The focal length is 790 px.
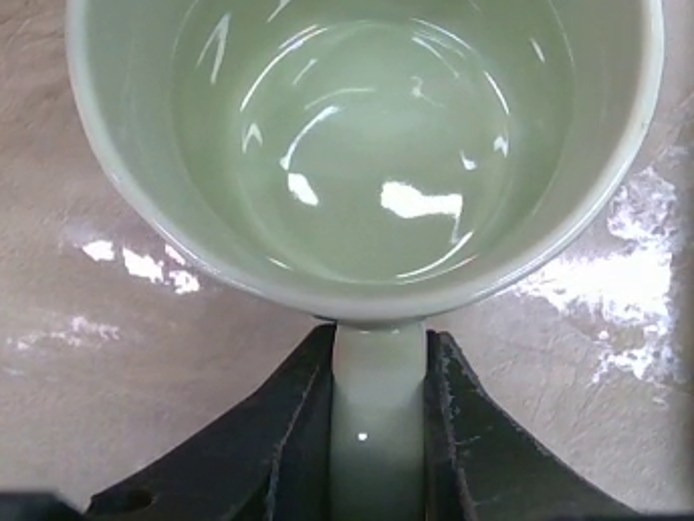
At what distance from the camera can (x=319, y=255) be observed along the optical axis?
0.16m

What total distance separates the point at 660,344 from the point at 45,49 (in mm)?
172

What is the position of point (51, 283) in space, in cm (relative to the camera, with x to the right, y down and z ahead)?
(-7.1, 0.5, 19.9)

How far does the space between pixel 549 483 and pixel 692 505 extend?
126 mm

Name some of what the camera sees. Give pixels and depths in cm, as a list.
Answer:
- green mug (366, 37): 16.7 cm

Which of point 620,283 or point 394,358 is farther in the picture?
point 620,283

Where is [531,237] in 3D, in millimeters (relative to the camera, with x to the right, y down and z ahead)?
(27, -3, 111)

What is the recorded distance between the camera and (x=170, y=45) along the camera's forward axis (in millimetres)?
139

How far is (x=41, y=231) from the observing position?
0.20 m

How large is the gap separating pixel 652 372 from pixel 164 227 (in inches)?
5.18

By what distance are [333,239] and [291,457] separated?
7.4 centimetres

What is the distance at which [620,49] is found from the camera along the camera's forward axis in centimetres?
11.6

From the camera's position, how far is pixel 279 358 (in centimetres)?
19.4

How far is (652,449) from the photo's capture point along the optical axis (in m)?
0.19

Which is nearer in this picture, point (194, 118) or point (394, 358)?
point (394, 358)

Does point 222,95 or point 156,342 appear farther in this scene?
point 156,342

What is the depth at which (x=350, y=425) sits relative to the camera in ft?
0.38

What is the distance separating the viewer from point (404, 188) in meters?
0.16
